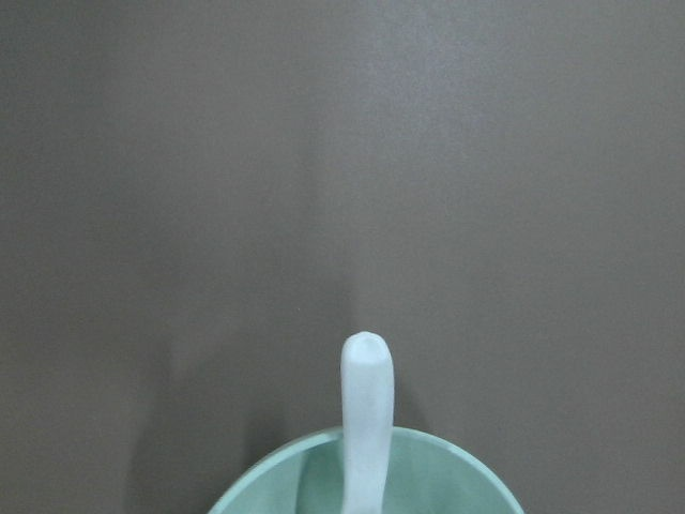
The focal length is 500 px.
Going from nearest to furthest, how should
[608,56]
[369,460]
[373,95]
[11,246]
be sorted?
1. [369,460]
2. [11,246]
3. [373,95]
4. [608,56]

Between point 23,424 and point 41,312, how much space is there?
4.6 cm

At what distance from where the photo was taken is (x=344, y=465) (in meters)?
0.20

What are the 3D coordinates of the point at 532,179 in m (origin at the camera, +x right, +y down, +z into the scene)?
(0.097, -0.041, 0.255)

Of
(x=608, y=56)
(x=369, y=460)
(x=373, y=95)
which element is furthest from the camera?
(x=608, y=56)

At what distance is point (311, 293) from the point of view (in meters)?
0.23

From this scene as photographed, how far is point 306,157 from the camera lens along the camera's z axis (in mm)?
233

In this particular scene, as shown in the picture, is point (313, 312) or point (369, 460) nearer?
point (369, 460)

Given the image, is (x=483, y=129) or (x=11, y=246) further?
(x=483, y=129)

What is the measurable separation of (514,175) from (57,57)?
0.22 meters

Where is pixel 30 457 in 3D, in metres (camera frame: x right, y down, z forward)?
(-0.126, 0.080, 0.200)

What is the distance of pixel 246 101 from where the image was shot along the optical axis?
0.23 m

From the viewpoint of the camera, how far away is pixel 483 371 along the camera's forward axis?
0.24 meters

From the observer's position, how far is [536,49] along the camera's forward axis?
0.860ft

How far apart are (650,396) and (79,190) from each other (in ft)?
0.96

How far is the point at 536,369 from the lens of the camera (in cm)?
24.5

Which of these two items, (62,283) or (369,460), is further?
(62,283)

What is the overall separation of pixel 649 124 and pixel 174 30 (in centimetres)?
25.0

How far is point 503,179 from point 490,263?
0.144 ft

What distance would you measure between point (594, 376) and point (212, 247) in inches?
7.79

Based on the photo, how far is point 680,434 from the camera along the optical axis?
25.7 cm

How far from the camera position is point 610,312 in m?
0.26

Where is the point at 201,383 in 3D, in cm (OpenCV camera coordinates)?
(-6.1, 5.3, 21.5)
